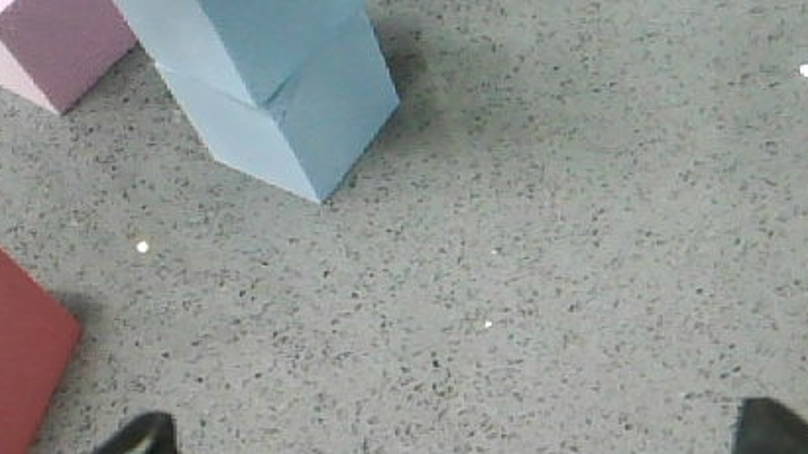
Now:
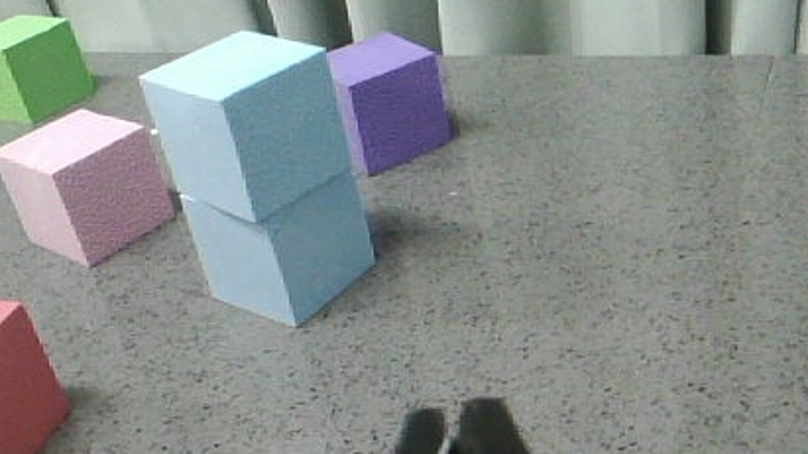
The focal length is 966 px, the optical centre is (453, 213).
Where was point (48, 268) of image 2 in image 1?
[12, 116]
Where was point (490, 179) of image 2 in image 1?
out of view
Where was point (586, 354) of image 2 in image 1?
[669, 239]
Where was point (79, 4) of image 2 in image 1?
out of view
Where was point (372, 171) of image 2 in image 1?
out of view
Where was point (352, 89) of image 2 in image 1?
out of view
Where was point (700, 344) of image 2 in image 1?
[805, 221]
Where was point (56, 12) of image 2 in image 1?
out of view
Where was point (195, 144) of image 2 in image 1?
[165, 22]
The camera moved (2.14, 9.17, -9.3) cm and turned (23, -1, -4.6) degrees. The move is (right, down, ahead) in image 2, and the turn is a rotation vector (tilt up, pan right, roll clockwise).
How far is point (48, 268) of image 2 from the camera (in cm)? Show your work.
Match in image 1: (12, 116)
Lens distortion: small
Without the rotation = (12, 116) rotated by (-23, 1, 4.6) degrees = (11, 475)
Disparity in y = 475 − 268 = 207 px
Pixels from centre = 475 − 213 = 262 px
Depth = (focal length × move down − pixels from centre × move ahead) / disparity = (966 × 9.17 − 262 × (-9.3)) / 207 = (8858.22 − (-2436.6)) / 207 = 11294.82 / 207 = 54.6 cm
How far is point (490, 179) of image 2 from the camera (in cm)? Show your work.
Match in image 1: out of view, so can't triangulate
Depth ≈ 55.1 cm
